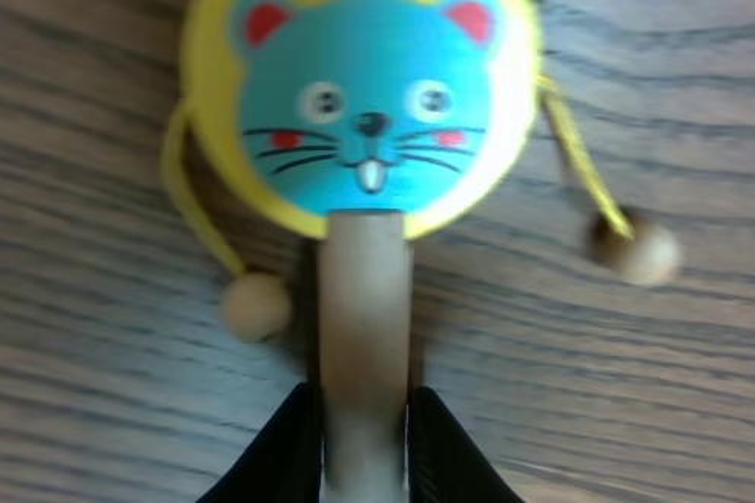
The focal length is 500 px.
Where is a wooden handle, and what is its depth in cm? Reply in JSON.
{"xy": [367, 255], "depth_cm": 7.6}
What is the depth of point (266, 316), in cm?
8.9
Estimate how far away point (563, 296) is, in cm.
9.5
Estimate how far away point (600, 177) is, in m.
0.087
